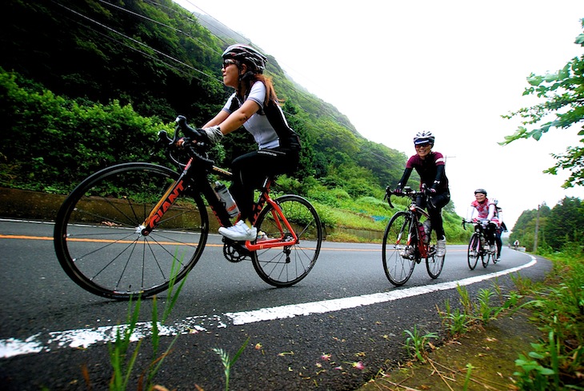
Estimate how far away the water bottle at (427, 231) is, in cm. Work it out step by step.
Edge pixels: (426, 219), (427, 243)
Actual size ≈ 37.7 cm
Size in pixels = sqrt((427 - 426)^2 + (243 - 219)^2) = 24 px
Focal length ≈ 260 px
Depth = focal length * actual size / size in pixels = 260 * 37.7 / 24 = 408.4 cm
